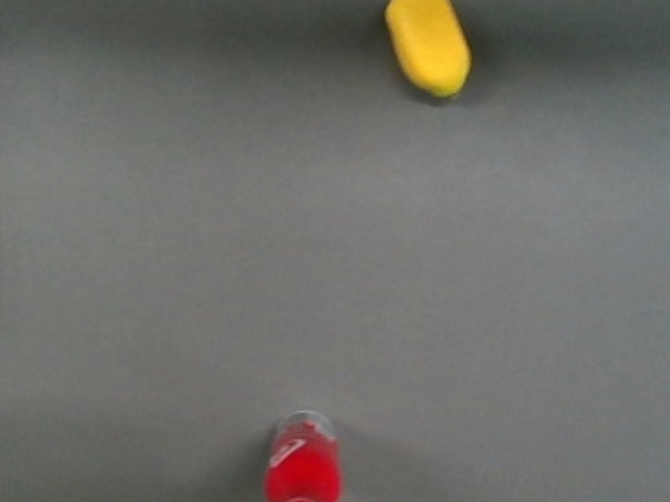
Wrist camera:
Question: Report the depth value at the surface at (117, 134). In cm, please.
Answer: 58.6 centimeters.

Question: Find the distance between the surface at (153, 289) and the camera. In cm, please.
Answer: 58.8 centimeters.

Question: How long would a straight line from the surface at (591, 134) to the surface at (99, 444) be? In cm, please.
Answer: 47.1 centimeters.

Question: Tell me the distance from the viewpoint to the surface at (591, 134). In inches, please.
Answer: 23.6 inches.

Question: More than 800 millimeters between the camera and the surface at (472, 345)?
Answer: No.

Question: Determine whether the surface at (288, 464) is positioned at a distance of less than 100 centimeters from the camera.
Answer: Yes.

